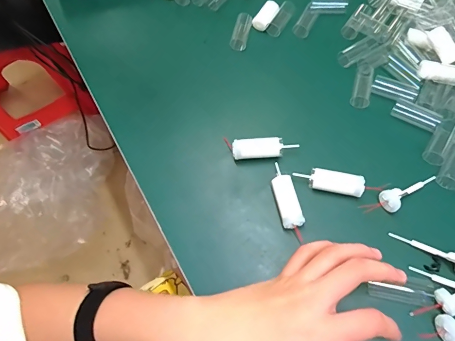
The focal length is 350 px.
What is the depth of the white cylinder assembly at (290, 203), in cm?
33.8
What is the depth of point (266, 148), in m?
0.355
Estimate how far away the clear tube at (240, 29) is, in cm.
45.6
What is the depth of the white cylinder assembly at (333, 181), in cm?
34.5
